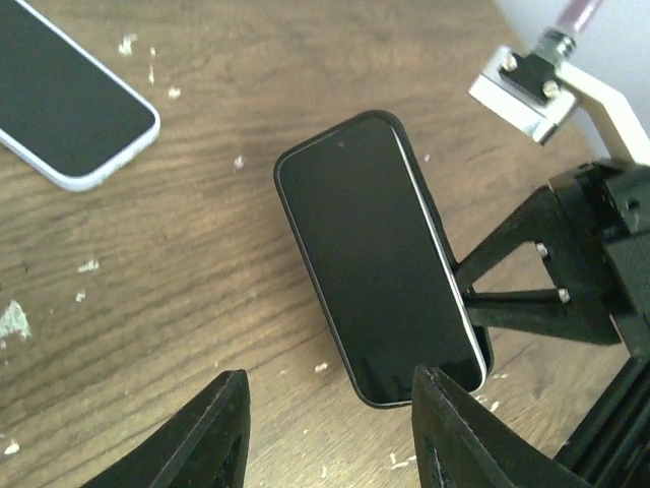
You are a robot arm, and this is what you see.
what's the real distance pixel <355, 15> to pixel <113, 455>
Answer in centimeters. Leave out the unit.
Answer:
41.6
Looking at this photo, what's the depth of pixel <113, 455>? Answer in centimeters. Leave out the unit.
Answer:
19.4
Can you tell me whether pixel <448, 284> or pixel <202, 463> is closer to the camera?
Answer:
pixel <202, 463>
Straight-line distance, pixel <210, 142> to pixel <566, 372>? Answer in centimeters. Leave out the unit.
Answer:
35.3
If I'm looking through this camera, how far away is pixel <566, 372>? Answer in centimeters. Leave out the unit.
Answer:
34.9
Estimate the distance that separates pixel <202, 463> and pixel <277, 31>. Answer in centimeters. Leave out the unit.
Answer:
36.0
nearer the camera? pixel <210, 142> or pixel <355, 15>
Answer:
pixel <210, 142>
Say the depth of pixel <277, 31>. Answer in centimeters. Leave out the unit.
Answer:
34.5
